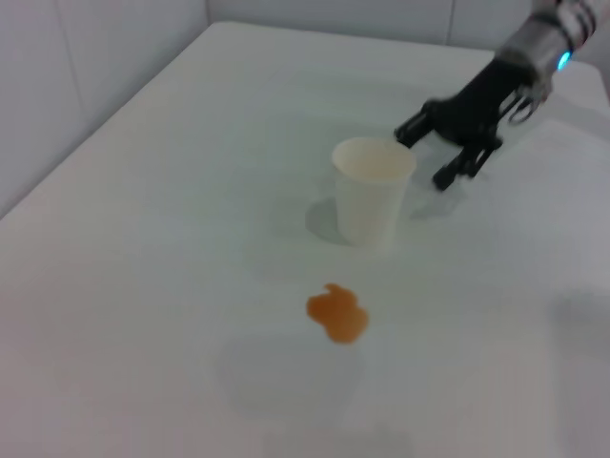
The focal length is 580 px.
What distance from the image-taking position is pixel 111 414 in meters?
0.396

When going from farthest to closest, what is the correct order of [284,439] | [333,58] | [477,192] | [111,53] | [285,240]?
1. [333,58]
2. [111,53]
3. [477,192]
4. [285,240]
5. [284,439]

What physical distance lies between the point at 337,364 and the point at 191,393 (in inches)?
4.26

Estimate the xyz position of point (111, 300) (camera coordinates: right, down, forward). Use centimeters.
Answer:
(-15.2, 5.6, 47.6)

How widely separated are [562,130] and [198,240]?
18.59 inches

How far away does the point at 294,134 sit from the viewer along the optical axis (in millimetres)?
692

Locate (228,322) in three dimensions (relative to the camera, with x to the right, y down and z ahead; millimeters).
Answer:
(-56, 72, 462)

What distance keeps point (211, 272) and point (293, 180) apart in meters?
0.160

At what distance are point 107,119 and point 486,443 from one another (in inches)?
21.94

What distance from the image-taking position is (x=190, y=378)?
42.0 cm

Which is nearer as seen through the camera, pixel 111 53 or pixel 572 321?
pixel 572 321

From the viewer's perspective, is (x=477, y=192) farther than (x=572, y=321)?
Yes

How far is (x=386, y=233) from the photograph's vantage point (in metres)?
0.533

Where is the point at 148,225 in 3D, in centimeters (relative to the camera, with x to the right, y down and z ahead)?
(-14.3, -0.6, 55.2)

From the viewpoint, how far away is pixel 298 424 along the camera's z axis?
39.5cm

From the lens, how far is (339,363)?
435mm

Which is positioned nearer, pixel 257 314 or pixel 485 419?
pixel 485 419

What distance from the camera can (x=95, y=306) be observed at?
1.542 ft

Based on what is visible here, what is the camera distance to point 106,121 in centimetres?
70.2

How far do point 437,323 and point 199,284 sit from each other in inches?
7.86

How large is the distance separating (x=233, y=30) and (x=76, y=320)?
62.5 centimetres

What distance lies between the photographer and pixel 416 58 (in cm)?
87.2

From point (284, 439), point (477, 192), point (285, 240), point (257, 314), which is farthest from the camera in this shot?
point (477, 192)
